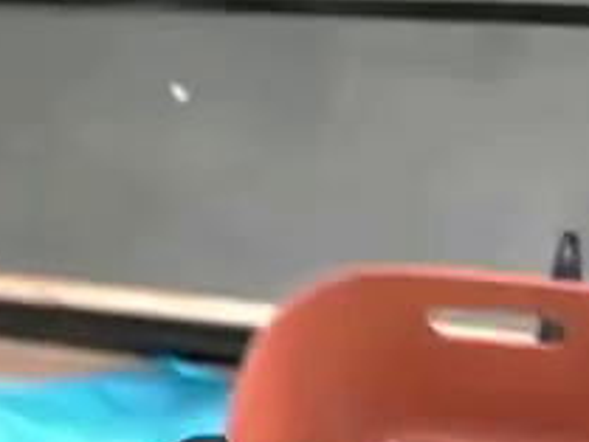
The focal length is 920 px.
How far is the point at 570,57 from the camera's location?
1.889 metres

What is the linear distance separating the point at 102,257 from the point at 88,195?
173 millimetres

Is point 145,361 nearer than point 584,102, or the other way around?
point 145,361

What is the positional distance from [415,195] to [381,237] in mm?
114

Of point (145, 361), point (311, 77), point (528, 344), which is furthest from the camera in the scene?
point (311, 77)

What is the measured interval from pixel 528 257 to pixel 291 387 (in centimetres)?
126.1

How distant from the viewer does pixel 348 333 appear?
16.20 inches

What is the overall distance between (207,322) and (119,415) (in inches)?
2.78

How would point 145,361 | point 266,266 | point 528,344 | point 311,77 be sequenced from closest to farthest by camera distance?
point 528,344, point 145,361, point 266,266, point 311,77

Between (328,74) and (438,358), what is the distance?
64.04 inches

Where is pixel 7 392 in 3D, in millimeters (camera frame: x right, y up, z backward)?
(-163, -101, -548)

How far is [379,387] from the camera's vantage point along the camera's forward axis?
1.441 ft

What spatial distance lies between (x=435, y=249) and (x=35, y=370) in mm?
1168

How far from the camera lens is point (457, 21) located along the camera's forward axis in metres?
2.031

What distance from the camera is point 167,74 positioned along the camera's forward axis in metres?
2.127

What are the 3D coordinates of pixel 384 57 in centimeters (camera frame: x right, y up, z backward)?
(20.1, 34.6, -200.9)

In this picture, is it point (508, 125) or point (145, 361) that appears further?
point (508, 125)

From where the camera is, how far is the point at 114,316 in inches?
21.81

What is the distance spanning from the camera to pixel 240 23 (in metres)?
2.182

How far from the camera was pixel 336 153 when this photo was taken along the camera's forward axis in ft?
6.089

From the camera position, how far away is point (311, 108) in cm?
195.5

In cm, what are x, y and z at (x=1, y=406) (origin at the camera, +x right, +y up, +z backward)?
(-16.4, -10.7, -53.9)
